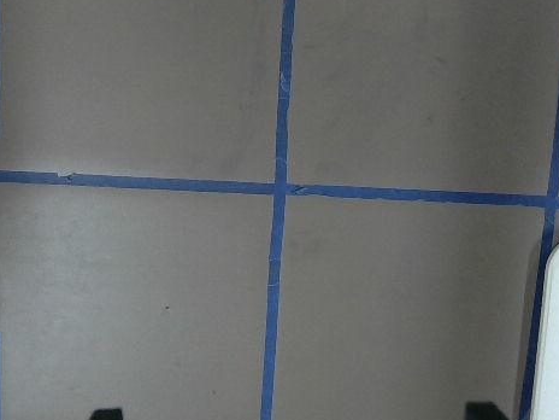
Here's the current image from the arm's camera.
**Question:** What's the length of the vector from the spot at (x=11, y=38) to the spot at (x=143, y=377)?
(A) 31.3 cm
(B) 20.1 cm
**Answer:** (A) 31.3 cm

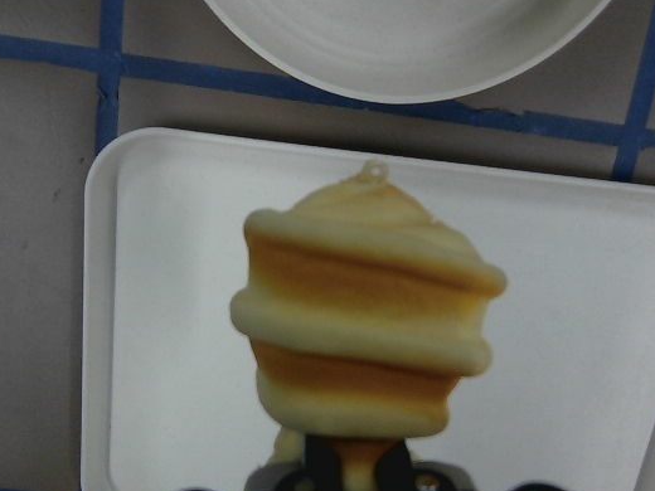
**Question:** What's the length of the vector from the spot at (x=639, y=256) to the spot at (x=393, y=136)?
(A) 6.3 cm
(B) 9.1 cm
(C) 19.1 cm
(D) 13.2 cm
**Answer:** (D) 13.2 cm

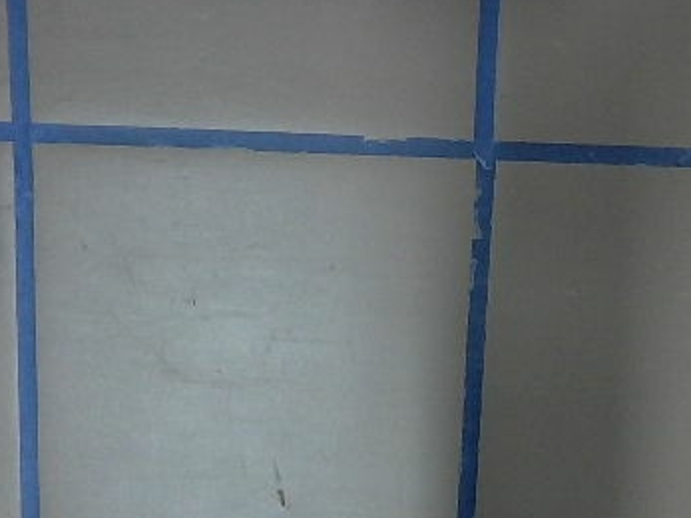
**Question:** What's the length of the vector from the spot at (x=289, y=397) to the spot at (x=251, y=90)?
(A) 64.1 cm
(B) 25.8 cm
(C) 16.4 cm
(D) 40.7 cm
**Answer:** (C) 16.4 cm

